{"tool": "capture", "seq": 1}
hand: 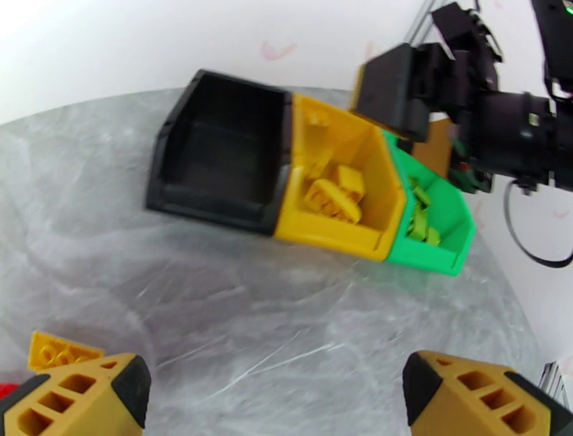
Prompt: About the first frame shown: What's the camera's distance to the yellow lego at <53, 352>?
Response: 155 millimeters

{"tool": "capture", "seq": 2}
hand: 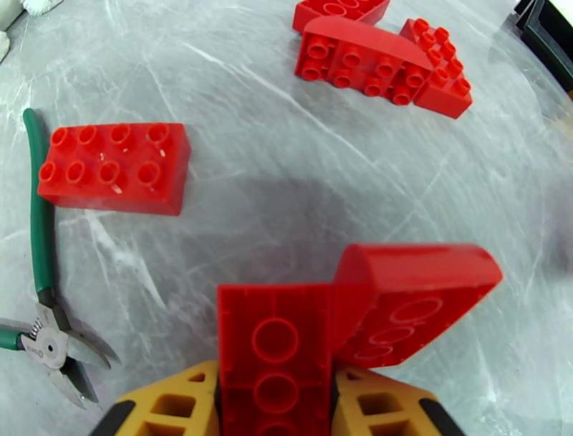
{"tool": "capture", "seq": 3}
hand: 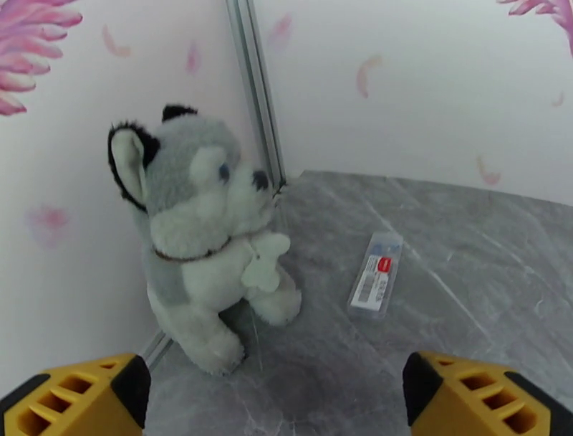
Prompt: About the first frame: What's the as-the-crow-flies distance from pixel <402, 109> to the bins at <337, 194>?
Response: 172 millimeters

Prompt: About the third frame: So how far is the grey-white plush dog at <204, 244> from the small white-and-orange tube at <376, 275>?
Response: 190 millimeters

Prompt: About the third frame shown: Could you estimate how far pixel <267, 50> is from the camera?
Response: 462 millimeters

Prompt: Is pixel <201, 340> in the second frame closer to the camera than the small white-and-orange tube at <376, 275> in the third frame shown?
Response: yes

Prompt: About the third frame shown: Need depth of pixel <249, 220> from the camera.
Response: 225 millimeters

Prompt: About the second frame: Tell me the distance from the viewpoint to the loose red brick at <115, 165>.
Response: 93 millimeters

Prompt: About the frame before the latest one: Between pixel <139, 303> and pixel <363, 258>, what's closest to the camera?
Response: pixel <363, 258>

